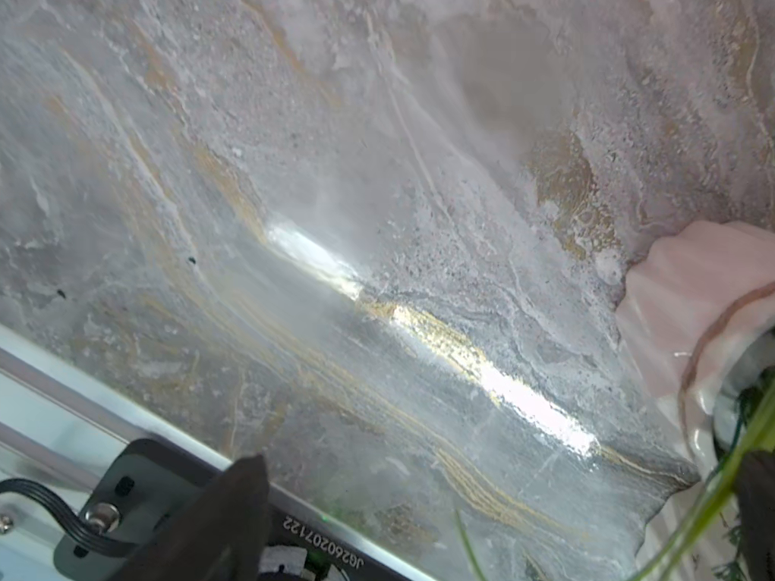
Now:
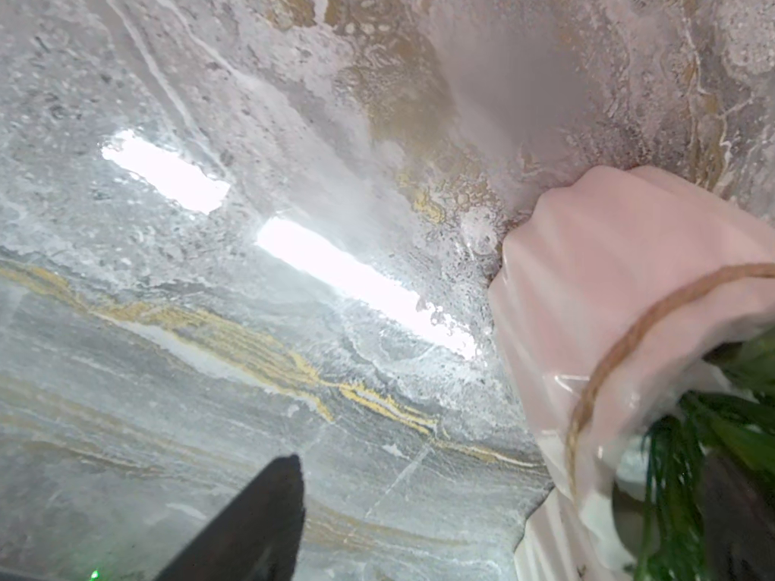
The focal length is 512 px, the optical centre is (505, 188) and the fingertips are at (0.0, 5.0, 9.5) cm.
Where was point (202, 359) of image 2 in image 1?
[421, 347]
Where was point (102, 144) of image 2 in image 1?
[385, 200]
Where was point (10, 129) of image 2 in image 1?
[340, 191]
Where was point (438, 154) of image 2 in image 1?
[581, 210]
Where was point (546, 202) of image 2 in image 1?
[658, 246]
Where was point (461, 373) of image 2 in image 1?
[594, 380]
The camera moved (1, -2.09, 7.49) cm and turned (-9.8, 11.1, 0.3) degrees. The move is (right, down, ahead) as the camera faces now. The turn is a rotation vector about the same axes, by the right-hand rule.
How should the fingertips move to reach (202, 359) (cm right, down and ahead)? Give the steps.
Same point in image 1: (421, 347)
Lens distortion: small
With the camera's turn undone = (421, 347) rotated by (9.8, -11.1, -0.3) degrees = (320, 261)
Disparity in x = 320 − 202 = 118 px
Pixels from centre = 320 − 505 = -185 px
Depth = (focal length × move right − pixels from centre × move ahead) / disparity = (512 × 1 − (-185) × 7.49) / 118 = (512 − (-1385.65)) / 118 = 1897.65 / 118 = 16.1 cm
Right of the camera ≈ -9.6 cm
Down from the camera ≈ 5.0 cm
Offset = (right, down, depth) − fingertips = (-9.6, 5.0, 16.1) − (0.0, 5.0, 9.5) = (-9.6, 0.0, 6.6) cm
If I closed now, would that point be between the fingertips? no
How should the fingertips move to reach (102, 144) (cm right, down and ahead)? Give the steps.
Same point in image 1: (385, 200)
Lens distortion: small
With the camera's turn undone = (385, 200) rotated by (9.8, -11.1, -0.3) degrees = (272, 110)
Disparity in x = 272 − 102 = 170 px
Pixels from centre = 272 − 505 = -233 px
Depth = (focal length × move right − pixels from centre × move ahead) / disparity = (512 × 1 − (-233) × 7.49) / 170 = (512 − (-1745.17)) / 170 = 2257.17 / 170 = 13.3 cm
Right of the camera = (x − centre x) × depth / focal length = (102 − 505) × 13.3 / 512 = -10.5 cm
Down from the camera = (y − centre y) × depth / focal length = (144 − 188) × 13.3 / 512 = -1.1 cm
Offset = (right, down, depth) − fingertips = (-10.5, -1.1, 13.3) − (0.0, 5.0, 9.5) = (-10.5, -6.1, 3.8) cm
If I closed now, would that point be between the fingertips? no
